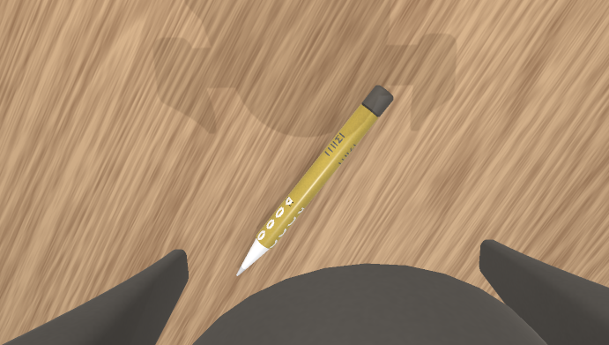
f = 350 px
Estimate the camera's range to pixel (x=308, y=143). Answer in cm. Format: JSON
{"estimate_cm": 18.6}
Estimate how far from the lens pixel (x=581, y=164) is. Answer in cm. Format: JSON
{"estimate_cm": 18.3}
Say the depth of pixel (x=80, y=257). Answer in cm. Format: JSON
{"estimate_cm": 20.6}
Tell me how far into the scene the marker at (x=319, y=173) sits, measured from the camera. Answer in cm. Format: JSON
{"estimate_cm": 17.8}
Estimate the distance between the camera and pixel (x=535, y=125). Answer in cm. Format: JSON
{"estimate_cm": 18.0}
In the actual world, the marker at (x=319, y=173) is how far from pixel (x=581, y=164)? Answer in cm. Format: JSON
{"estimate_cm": 14.2}
